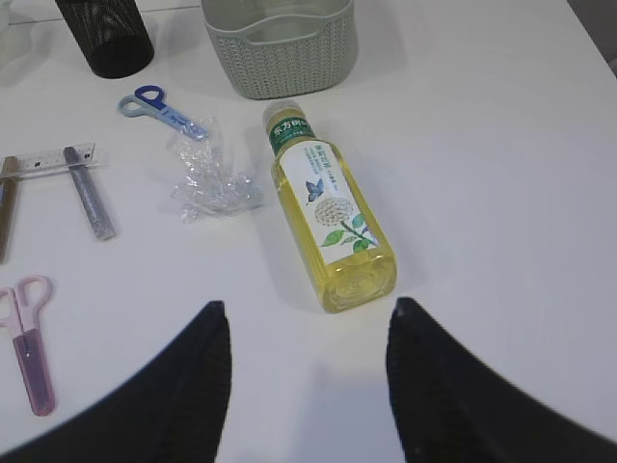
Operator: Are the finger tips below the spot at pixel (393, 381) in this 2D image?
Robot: No.
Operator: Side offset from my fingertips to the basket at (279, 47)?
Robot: Approximately 1.8 cm to the left.
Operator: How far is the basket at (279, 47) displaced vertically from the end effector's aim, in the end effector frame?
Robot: 3.0 cm up.
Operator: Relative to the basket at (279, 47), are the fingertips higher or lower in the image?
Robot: The fingertips are lower in the image.
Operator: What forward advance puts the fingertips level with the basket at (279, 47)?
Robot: That'd be 38.2 cm.
